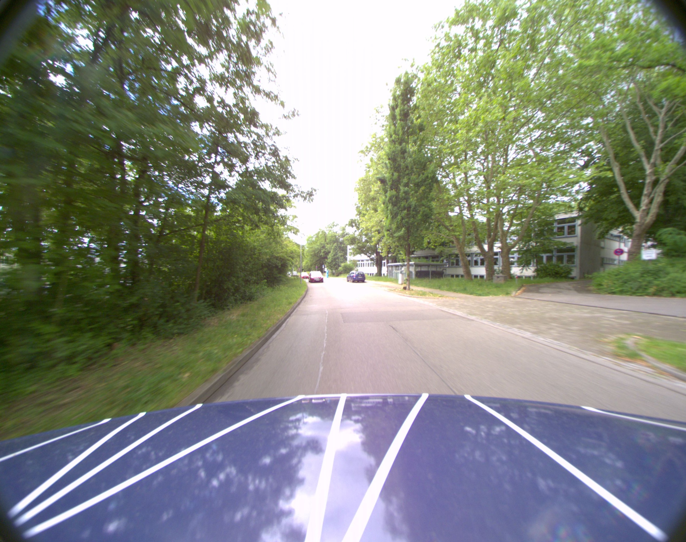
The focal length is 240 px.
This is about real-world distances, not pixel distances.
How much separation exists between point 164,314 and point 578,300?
16519mm

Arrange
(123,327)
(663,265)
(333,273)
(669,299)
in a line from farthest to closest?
(333,273)
(663,265)
(669,299)
(123,327)

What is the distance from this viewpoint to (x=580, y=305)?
996 cm

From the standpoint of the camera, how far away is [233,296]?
11.4 metres

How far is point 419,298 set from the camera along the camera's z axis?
42.3 feet

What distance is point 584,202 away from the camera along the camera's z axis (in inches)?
974

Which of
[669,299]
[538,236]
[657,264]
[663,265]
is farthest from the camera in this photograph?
[538,236]

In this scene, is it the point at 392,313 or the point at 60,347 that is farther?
the point at 392,313

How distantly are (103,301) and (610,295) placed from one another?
66.4ft

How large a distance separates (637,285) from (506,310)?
893 cm

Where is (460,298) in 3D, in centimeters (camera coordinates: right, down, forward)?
(605, 131, 1250)

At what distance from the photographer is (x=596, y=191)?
2119 centimetres

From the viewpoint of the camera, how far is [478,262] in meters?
50.2

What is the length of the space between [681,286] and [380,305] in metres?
13.6

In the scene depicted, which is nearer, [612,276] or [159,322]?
[159,322]

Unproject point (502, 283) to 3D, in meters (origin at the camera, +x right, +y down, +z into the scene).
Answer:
(12.18, 0.73, 18.55)

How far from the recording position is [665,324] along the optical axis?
257 inches

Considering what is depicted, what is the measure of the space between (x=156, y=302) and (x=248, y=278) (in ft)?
22.5

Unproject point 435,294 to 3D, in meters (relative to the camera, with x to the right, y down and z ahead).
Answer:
(5.40, 1.23, 14.25)

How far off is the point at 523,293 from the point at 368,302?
9693 millimetres

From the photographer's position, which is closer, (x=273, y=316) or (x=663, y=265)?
(x=273, y=316)

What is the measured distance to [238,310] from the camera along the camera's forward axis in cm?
977

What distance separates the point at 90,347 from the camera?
416 centimetres
